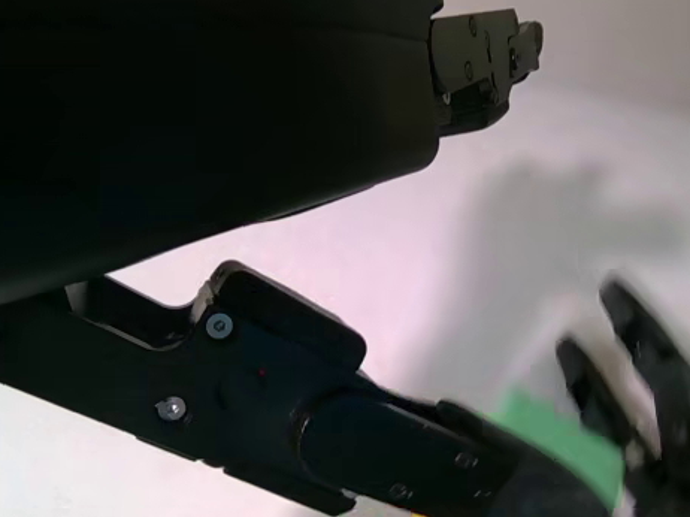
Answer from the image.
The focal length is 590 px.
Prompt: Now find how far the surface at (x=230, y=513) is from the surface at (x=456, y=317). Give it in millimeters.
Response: 201

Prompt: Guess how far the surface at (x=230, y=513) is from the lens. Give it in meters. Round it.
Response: 0.29

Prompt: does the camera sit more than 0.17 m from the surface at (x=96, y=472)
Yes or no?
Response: Yes.

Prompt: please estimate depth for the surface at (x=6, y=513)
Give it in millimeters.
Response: 268

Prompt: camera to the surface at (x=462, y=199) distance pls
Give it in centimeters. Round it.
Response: 50

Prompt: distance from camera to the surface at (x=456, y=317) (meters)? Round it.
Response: 0.41

